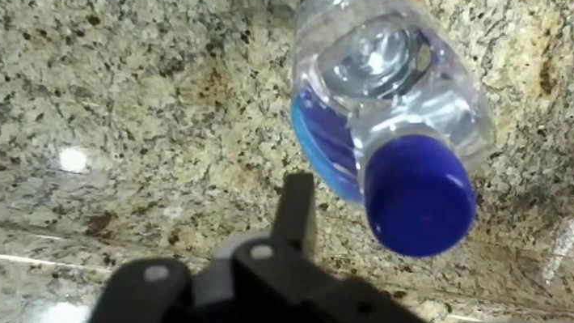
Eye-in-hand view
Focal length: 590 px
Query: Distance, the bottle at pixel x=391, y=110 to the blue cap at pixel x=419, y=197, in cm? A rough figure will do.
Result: 4 centimeters
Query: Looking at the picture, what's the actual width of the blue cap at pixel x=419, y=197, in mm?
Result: 29 millimeters
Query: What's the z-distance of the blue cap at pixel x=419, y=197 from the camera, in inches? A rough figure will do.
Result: 6 inches
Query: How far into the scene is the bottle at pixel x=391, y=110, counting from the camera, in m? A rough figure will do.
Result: 0.19 meters
